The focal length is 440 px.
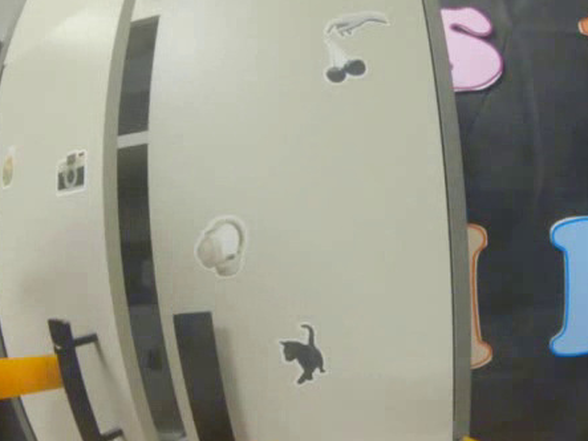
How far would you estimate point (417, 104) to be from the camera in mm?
353

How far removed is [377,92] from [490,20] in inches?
21.89

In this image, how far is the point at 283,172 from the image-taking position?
36.3cm

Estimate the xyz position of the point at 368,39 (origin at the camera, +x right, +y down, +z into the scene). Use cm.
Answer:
(6.1, -19.4, 36.1)

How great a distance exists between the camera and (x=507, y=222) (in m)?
0.684

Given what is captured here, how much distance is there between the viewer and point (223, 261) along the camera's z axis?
14.43 inches

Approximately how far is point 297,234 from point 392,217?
8.2 cm

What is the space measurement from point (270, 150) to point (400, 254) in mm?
151

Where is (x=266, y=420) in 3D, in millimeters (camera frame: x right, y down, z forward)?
(-33, 211, 359)

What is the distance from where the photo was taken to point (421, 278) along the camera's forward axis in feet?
1.136

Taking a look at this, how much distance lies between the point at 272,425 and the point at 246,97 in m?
0.344

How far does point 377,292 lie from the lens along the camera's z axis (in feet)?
1.149

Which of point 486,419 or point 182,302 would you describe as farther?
point 486,419

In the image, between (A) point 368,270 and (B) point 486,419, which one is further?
(B) point 486,419

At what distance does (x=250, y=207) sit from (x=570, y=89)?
662mm

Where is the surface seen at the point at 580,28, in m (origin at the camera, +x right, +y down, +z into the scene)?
(0.532, -0.461, 0.620)

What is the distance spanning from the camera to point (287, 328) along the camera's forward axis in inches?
14.12

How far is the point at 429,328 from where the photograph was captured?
1.129 ft

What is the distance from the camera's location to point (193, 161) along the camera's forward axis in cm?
37.3

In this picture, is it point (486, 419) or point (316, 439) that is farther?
point (486, 419)

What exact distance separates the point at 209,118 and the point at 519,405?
796 millimetres
